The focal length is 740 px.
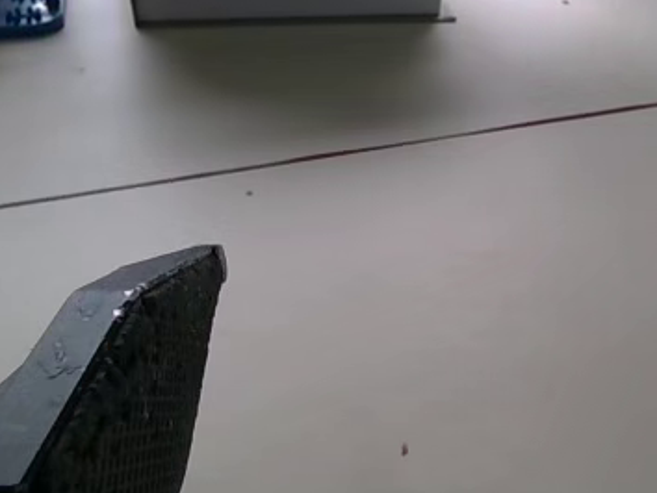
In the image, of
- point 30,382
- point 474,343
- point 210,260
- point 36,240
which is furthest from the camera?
point 36,240

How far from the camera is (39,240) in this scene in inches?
9.09

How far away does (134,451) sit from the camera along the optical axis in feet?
0.242

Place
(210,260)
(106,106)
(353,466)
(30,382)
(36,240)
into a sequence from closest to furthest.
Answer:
(30,382), (210,260), (353,466), (36,240), (106,106)

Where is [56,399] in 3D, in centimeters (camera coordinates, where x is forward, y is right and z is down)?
(6.5, -2.3, 1.3)

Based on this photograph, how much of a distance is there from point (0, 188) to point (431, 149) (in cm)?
14.8

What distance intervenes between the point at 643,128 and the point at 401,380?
0.554 ft

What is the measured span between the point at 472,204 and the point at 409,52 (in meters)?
0.130

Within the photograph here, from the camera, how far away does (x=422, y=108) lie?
0.974 feet

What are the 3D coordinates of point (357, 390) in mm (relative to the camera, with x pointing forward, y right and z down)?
(178, 7, 35)

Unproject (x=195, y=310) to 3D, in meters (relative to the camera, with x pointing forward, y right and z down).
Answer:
(0.093, -0.016, 0.008)

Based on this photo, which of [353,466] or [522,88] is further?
[522,88]

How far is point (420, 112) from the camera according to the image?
0.294 meters

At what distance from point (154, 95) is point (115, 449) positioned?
0.258 meters

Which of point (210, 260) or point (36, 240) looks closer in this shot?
point (210, 260)

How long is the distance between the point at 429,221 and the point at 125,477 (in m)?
0.171

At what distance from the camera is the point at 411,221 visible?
0.233 m

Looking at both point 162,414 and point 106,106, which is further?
point 106,106

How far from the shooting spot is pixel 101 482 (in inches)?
2.67

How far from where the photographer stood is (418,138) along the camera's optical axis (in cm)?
27.6

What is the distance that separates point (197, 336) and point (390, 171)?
172 millimetres

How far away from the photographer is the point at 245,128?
11.15 inches

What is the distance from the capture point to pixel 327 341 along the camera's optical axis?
0.627 feet
